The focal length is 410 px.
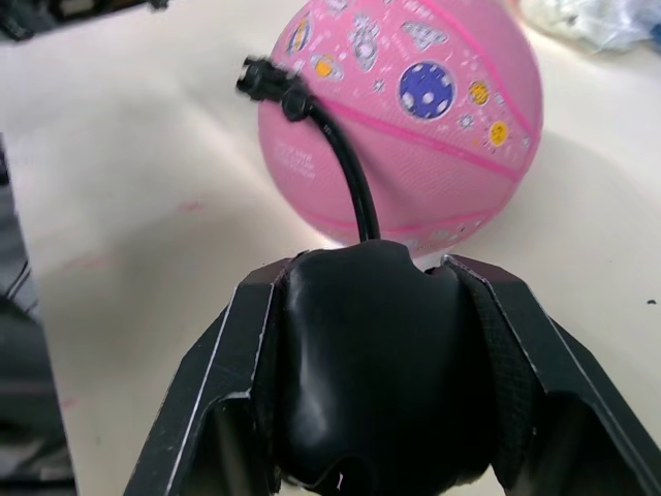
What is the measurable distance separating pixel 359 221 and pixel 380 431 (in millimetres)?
89

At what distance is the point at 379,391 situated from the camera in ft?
0.214

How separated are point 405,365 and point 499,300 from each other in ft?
0.067

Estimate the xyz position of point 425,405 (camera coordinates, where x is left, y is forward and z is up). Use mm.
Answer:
(-15, 66, -26)

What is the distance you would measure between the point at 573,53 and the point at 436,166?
1.332ft

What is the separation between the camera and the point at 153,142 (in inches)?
16.70

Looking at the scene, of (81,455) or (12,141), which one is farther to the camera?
(12,141)

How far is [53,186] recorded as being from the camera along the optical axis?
0.391 meters

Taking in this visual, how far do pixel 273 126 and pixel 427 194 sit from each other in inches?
3.64

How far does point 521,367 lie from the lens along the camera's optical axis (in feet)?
0.202

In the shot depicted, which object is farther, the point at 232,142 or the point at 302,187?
the point at 232,142

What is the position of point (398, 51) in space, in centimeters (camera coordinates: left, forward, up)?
(-3.1, 19.0, 9.2)

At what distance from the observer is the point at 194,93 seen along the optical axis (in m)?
0.481

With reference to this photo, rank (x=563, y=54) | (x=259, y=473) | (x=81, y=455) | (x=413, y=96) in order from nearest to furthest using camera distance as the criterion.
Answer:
(x=259, y=473)
(x=413, y=96)
(x=81, y=455)
(x=563, y=54)

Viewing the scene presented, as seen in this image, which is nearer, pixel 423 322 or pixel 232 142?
pixel 423 322

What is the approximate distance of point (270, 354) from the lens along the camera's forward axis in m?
0.068

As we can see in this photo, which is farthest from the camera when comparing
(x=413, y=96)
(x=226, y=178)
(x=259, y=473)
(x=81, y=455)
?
(x=226, y=178)

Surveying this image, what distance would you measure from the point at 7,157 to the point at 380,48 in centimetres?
44.5

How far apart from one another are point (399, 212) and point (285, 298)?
15.4cm

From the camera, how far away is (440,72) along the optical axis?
0.190m

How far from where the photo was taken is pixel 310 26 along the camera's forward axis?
206 mm

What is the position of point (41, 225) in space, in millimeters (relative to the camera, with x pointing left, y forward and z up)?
(262, 358, 17)

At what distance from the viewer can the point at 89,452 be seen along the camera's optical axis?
9.24 inches
